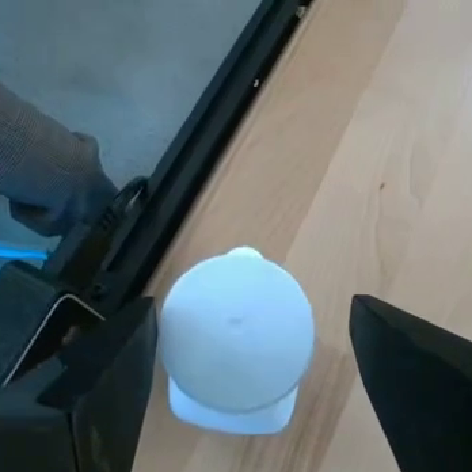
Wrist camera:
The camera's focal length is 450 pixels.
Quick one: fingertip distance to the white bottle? Estimated at 0.3 in.
